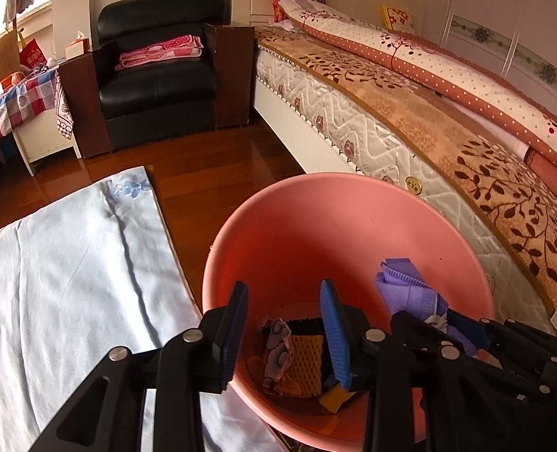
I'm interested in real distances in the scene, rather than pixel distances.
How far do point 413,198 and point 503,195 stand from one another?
10.24 inches

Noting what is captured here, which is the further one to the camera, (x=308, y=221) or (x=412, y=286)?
(x=308, y=221)

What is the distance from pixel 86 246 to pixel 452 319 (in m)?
0.300

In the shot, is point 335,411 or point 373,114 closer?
point 335,411

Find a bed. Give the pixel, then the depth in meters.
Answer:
(429, 135), 0.411 meters

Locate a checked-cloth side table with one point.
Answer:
(0,114)

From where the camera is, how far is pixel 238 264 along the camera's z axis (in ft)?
0.636

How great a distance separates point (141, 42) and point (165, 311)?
1.558 m

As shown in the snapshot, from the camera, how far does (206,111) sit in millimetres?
1117

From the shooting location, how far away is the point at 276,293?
288 millimetres

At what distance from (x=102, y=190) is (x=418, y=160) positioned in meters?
0.524

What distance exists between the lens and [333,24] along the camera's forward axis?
2.787 feet

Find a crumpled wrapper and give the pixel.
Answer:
[277, 349]

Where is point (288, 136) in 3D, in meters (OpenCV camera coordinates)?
(0.040, -0.352, 0.965)

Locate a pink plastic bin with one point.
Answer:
[325,214]

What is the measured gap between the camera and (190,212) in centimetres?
89.2

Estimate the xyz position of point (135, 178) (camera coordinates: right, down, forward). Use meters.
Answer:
(-0.149, -0.049, 0.234)

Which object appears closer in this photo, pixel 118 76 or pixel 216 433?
pixel 216 433

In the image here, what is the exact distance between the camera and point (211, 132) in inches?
48.27

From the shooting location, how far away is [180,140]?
1154mm

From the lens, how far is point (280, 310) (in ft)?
1.005

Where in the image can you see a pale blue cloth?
[54,281]

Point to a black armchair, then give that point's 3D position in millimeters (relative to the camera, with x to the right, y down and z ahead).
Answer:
(158,73), at (-548, -689, 917)
